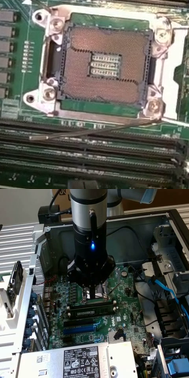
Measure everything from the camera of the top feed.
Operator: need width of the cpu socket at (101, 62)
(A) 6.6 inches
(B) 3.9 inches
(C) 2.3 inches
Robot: C
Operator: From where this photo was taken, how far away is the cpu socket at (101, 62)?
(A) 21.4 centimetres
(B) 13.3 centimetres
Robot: A
